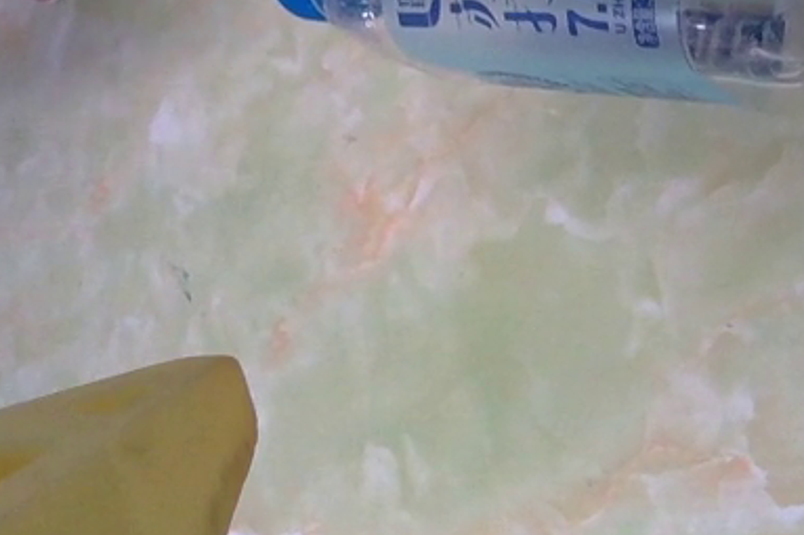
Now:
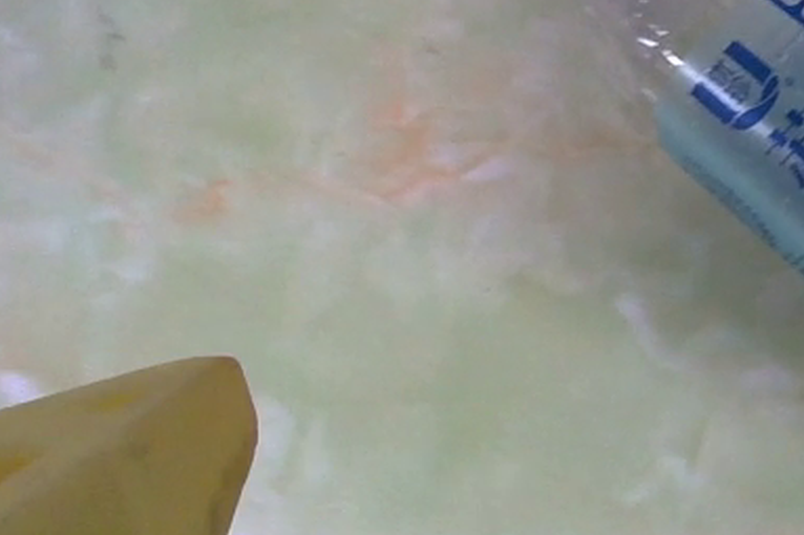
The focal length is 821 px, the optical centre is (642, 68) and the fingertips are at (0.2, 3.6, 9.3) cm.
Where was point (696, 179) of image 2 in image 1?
[518, 84]
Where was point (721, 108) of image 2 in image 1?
[419, 19]
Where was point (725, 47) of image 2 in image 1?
out of view
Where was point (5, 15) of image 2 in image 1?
[127, 310]
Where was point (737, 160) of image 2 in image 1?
[453, 44]
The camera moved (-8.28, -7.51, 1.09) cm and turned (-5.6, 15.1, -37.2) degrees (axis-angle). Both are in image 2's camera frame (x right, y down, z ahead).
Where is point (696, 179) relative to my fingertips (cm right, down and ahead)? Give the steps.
In image 1: (518, 84)
Lens distortion: small
Without the rotation = (518, 84) rotated by (5.6, -15.1, 37.2) degrees = (340, -150)
Parallax in x = 340 - 696 = -356 px
Pixels from centre = 340 - 642 = -302 px
Depth = (focal length · move right - pixels from centre · move ahead) / parallax = (821 · (-8.28) - (-302) · 1.09) / (-356) = (-6797.88 - (-329.18)) / (-356) = -6468.7 / (-356) = 18.2 cm
Right of the camera = (x - centre x) · depth / focal length = (696 - 642) · 18.2 / 821 = 1.2 cm
Down from the camera = (y - centre y) · depth / focal length = (179 - 68) · 18.2 / 821 = 2.5 cm
From the fingertips = (right, down, depth) - fingertips = (1.2, 2.5, 18.2) - (0.2, 3.6, 9.3) = (1.0, -1.1, 8.9) cm
Between the fingers? no
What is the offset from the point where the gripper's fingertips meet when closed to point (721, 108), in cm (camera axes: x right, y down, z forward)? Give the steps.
In image 1: (419, 19)
Lens distortion: small
Without the rotation = (419, 19) rotated by (5.6, -15.1, 37.2) degrees = (288, -281)
Parallax in x = 288 - 721 = -433 px
Pixels from centre = 288 - 642 = -354 px
Depth = (focal length · move right - pixels from centre · move ahead) / parallax = (821 · (-8.28) - (-354) · 1.09) / (-433) = (-6797.88 - (-385.86)) / (-433) = -6412.02 / (-433) = 14.8 cm
Right of the camera = (x - centre x) · depth / focal length = (721 - 642) · 14.8 / 821 = 1.4 cm
Down from the camera = (y - centre y) · depth / focal length = (108 - 68) · 14.8 / 821 = 0.7 cm
From the fingertips = (right, down, depth) - fingertips = (1.4, 0.7, 14.8) - (0.2, 3.6, 9.3) = (1.2, -2.9, 5.5) cm
Between the fingers? no
